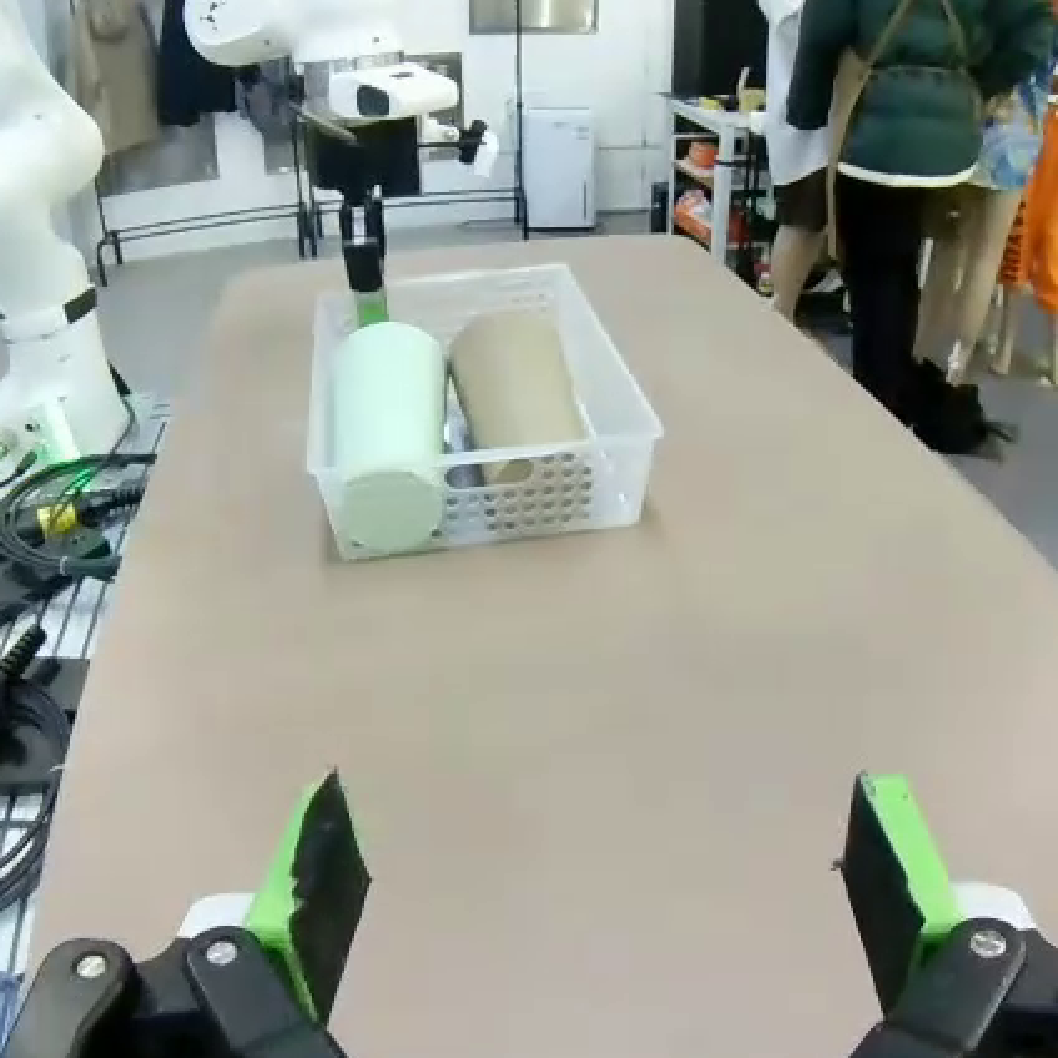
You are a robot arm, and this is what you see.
narrower than 4 centimetres, the tan cup?
=> no
